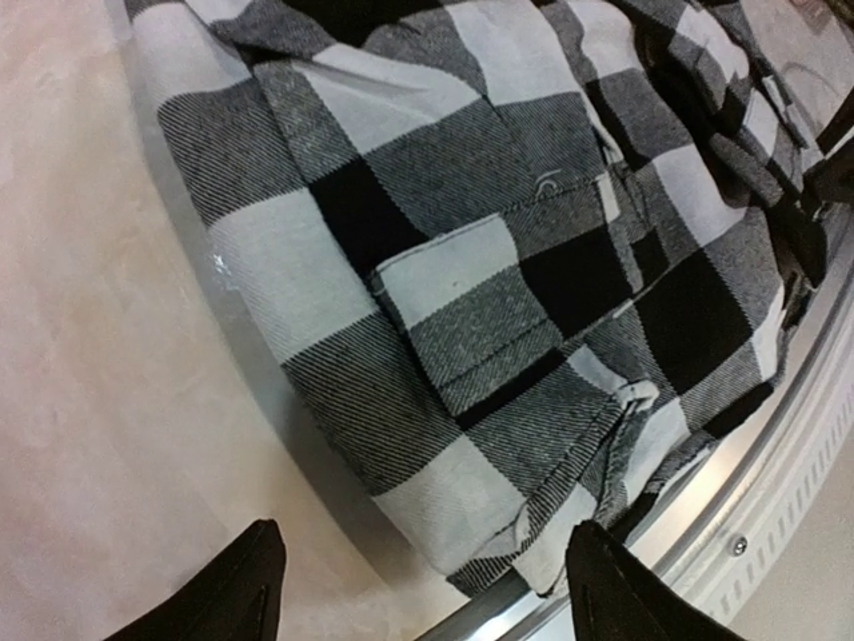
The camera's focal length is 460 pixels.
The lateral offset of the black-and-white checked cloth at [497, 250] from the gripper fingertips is 2 cm to the right.
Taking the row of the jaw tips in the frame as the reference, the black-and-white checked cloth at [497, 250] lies above it.
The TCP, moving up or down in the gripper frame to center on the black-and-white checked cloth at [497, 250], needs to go 5 cm up.
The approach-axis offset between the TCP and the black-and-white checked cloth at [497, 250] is 6 cm.
